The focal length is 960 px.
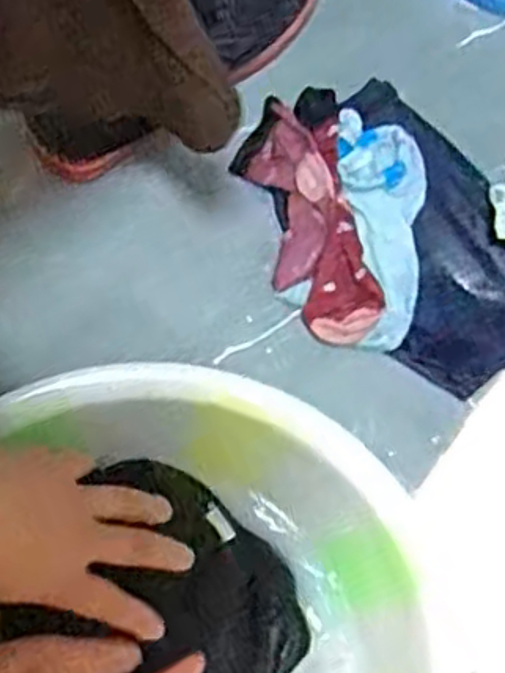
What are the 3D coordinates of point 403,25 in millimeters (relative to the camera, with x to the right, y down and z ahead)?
(110, -227, 720)

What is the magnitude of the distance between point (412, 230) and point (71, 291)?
0.792 ft

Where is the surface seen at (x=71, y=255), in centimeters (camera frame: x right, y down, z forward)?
(-12.8, -5.7, 67.7)

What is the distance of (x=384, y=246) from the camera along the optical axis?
26.14 inches

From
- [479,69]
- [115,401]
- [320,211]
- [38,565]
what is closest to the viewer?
[38,565]

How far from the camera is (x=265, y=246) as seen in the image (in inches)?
27.36

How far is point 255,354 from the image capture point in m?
0.683

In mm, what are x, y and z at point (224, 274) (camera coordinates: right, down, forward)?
(-21, -44, 692)

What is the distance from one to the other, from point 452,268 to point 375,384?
97mm

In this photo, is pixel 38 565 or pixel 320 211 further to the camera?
pixel 320 211

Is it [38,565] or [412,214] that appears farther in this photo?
[412,214]

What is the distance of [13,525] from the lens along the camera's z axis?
45.5cm

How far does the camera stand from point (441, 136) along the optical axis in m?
0.685

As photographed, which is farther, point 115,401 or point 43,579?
point 115,401

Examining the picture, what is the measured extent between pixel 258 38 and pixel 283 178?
0.097 meters

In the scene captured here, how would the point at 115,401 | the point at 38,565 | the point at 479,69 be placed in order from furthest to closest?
the point at 479,69 > the point at 115,401 > the point at 38,565

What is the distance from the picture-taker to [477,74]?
72.1 centimetres

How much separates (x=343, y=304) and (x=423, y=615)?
210 mm

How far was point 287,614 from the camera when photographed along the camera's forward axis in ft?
2.059

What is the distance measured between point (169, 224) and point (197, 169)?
4.4cm

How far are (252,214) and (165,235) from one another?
0.064 metres

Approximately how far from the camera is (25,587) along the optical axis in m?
0.450

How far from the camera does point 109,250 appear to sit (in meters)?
0.682
